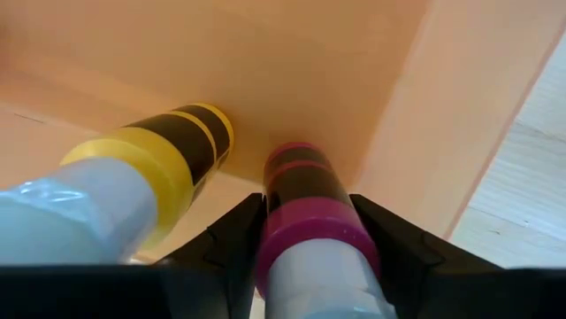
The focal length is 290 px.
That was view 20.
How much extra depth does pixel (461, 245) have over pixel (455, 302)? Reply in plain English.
Relative to the camera, pixel (461, 245) is deeper than pixel (455, 302) by 4.3 inches.
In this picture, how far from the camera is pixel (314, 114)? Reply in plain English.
The distance between the lens and pixel (314, 114) is 5.6 inches.
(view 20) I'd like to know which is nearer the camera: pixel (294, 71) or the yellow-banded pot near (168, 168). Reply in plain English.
Looking at pixel (294, 71) and the yellow-banded pot near (168, 168), what sits nearer the lens is the yellow-banded pot near (168, 168).
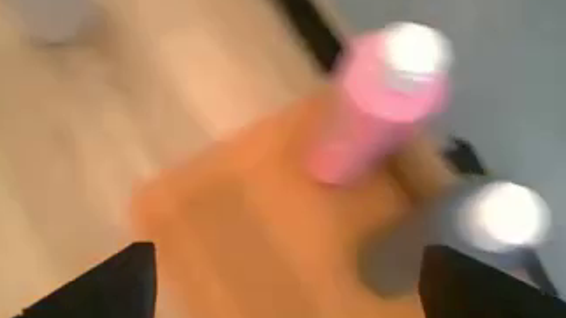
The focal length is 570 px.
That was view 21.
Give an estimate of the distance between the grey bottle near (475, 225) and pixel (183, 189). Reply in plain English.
The grey bottle near (475, 225) and pixel (183, 189) sit about 8.2 inches from each other.
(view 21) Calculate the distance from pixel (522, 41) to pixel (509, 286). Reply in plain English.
The actual distance between pixel (522, 41) and pixel (509, 286) is close to 61.1 inches.
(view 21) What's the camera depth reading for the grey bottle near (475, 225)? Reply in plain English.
The grey bottle near (475, 225) appears at a camera distance of 10.1 inches.
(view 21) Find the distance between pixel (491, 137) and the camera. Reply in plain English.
From where the picture was taken, pixel (491, 137) is about 55.0 inches away.
